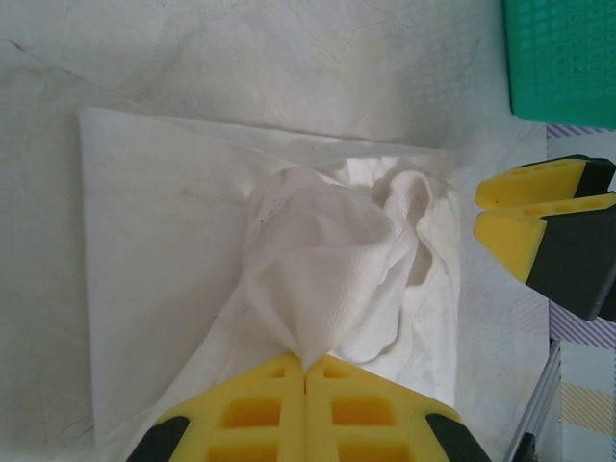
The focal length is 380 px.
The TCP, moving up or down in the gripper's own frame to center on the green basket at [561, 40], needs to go 0.079 m up.
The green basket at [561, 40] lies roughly 0.390 m from the fingertips.
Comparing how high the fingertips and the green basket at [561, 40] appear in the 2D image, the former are lower.
